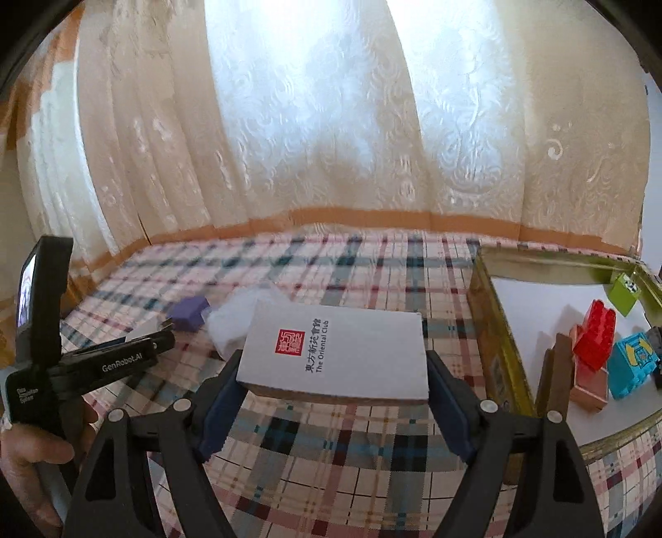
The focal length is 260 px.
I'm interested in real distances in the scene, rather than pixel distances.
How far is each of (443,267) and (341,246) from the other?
0.139 metres

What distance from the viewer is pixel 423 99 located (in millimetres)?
244

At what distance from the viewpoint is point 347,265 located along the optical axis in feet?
1.006

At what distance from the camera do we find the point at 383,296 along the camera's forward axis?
0.251m

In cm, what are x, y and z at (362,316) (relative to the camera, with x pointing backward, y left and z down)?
(-10.8, -1.2, 1.3)

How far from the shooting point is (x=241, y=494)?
0.107 metres

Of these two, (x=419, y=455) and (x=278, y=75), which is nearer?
(x=419, y=455)

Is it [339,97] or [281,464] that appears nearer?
[281,464]

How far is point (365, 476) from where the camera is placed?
0.378 feet

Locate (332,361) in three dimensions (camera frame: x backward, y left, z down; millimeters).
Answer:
(-97, 1, 30)

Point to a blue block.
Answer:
[631,363]

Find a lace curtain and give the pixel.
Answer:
(332, 124)

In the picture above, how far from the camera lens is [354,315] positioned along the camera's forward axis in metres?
0.109

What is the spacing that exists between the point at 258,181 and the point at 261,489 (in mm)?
378

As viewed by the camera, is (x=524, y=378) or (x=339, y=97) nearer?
(x=524, y=378)

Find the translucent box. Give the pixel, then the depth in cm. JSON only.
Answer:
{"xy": [232, 322], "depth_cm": 21.1}

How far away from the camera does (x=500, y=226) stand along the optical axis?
0.313 m

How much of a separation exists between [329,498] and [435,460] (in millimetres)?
66

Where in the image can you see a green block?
(624, 291)

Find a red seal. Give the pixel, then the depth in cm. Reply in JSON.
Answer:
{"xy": [292, 342], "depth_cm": 10.1}

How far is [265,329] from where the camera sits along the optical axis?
10.5cm

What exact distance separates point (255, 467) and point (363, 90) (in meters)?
0.381

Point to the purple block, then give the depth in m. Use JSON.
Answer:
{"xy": [190, 313], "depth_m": 0.224}
